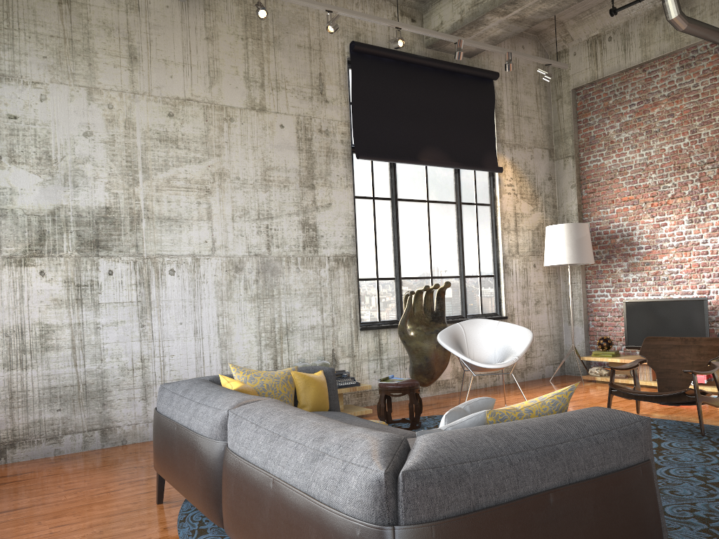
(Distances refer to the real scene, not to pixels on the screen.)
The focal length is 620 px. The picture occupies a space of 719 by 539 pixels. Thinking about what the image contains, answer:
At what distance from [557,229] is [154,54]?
563cm

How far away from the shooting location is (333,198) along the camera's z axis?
7.52 meters

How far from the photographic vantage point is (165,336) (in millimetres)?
6371

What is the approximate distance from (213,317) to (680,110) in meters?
6.50

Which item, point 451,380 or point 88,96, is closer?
point 88,96

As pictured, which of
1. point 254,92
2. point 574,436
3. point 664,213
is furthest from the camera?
point 664,213

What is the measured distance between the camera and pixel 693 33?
6.81 meters

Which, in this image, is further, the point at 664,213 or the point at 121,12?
the point at 664,213

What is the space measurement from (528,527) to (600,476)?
0.38 metres

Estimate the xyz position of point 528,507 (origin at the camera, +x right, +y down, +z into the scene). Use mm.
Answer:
(541, 700, 1995)

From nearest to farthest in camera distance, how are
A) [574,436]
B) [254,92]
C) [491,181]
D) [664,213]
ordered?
[574,436], [254,92], [664,213], [491,181]

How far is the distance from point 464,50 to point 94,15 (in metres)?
4.75

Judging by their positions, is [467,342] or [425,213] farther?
[425,213]

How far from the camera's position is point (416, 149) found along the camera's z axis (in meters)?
8.20

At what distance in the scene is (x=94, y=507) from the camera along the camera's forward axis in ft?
13.8

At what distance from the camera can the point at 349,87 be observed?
782 cm

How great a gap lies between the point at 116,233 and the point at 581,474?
17.2ft

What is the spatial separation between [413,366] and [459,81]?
4.08 metres

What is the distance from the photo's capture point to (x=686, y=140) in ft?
26.5

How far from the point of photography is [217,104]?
6.77 m

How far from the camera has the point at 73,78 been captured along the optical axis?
600 centimetres

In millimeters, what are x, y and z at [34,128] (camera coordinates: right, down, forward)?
(-3026, -1499, 5799)

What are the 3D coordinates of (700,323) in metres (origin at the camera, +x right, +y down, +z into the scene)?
(4.23, 0.42, 7.71)
